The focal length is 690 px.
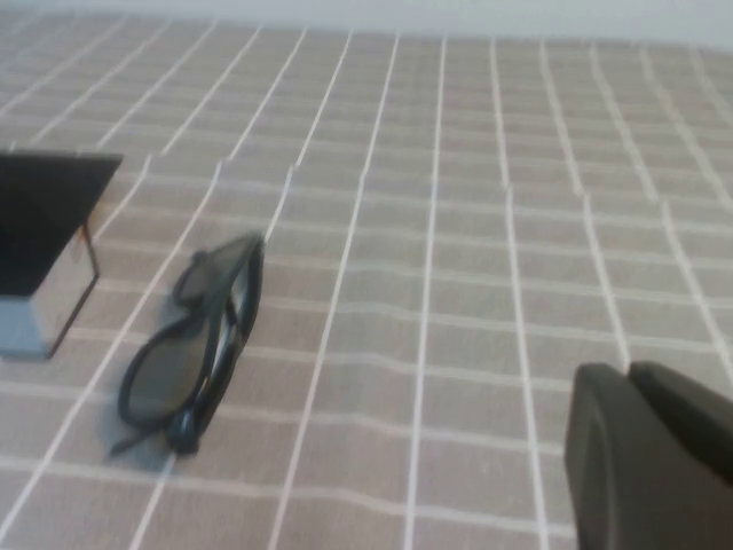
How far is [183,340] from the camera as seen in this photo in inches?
13.71

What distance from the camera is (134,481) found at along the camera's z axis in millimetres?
289

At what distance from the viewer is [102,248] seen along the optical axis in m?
0.429

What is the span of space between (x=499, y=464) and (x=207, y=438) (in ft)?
0.422

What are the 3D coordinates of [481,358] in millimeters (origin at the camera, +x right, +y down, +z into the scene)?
(61, 35, 359)

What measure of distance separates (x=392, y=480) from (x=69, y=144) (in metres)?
0.405

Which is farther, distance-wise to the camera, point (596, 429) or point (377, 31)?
point (377, 31)

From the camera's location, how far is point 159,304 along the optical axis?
385mm

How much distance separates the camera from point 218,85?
0.669m

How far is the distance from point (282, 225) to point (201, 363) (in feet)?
0.469

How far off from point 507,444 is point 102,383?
0.630 feet

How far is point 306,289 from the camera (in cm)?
40.1

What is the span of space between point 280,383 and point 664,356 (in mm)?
200

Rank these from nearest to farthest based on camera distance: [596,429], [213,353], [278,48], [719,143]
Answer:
1. [596,429]
2. [213,353]
3. [719,143]
4. [278,48]

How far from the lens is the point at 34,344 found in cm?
34.2

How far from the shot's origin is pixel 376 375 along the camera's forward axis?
345mm

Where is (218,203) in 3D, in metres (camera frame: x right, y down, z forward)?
(-0.101, -0.060, 0.481)

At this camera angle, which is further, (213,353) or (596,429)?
(213,353)

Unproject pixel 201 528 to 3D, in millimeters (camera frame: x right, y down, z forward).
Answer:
(-63, 93, 272)

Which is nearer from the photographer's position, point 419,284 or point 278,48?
point 419,284

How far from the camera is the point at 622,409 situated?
90 mm

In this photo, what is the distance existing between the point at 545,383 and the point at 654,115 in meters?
0.397

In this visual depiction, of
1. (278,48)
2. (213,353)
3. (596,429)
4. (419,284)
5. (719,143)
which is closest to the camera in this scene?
(596,429)
